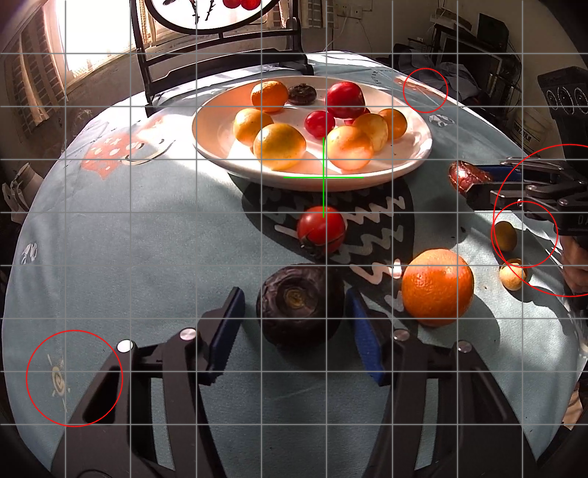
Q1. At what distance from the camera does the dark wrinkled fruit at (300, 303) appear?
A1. It's about 4.0 inches away.

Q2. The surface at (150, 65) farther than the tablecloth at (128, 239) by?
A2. Around 5.6 inches deeper.

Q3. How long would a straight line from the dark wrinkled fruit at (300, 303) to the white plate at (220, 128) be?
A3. They're about 8.2 inches apart.

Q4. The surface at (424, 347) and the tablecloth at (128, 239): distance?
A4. Around 8.0 inches, point to point.

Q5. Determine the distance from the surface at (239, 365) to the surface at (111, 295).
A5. 4.2 inches or so.

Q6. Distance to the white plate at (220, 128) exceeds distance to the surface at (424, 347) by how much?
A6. 6.3 inches more distance.

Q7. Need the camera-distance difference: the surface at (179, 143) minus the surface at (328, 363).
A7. Roughly 5.1 inches farther from the camera.

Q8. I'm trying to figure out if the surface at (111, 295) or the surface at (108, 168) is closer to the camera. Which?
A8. The surface at (111, 295) is nearer.

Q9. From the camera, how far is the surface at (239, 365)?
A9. 4.0 inches from the camera.

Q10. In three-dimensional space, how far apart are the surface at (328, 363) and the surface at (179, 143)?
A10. It comes to 10.6 inches.

